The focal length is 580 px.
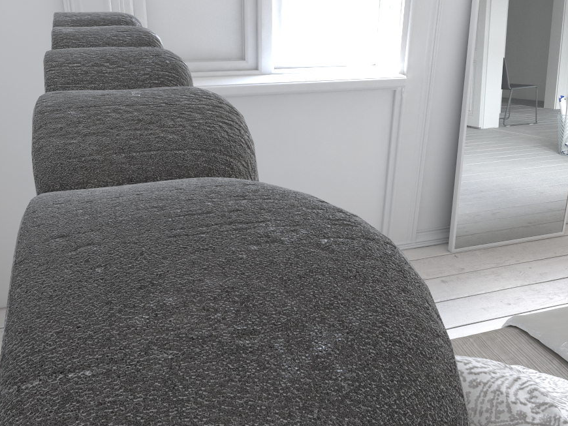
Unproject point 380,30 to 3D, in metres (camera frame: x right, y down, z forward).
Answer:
(0.40, -0.75, 2.38)

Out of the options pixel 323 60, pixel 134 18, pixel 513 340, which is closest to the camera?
pixel 134 18

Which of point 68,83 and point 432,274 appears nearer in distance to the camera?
point 68,83

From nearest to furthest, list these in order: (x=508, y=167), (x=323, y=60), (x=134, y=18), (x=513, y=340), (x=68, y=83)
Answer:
(x=68, y=83) < (x=134, y=18) < (x=513, y=340) < (x=323, y=60) < (x=508, y=167)

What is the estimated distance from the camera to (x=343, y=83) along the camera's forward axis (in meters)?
2.24

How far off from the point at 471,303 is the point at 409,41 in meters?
1.08

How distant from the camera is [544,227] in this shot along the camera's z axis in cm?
284

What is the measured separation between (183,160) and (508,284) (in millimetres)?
2427

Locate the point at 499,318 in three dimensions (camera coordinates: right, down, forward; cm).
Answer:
(83, 41, 219)

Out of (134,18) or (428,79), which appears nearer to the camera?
(134,18)

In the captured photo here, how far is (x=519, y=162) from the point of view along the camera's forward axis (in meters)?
2.66

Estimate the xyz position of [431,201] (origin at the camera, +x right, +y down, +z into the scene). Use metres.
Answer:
(0.69, -0.05, 2.71)

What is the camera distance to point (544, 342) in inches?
45.4

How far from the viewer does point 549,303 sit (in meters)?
2.30

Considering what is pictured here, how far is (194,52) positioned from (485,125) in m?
1.28

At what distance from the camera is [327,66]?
2.39 m

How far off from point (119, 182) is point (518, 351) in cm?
110

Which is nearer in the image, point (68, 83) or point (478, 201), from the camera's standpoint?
point (68, 83)

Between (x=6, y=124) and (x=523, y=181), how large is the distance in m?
2.20

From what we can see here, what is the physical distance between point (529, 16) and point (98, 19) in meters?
2.22

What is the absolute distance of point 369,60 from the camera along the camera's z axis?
2439 millimetres

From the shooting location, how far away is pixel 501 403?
73cm

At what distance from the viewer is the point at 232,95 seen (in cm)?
212
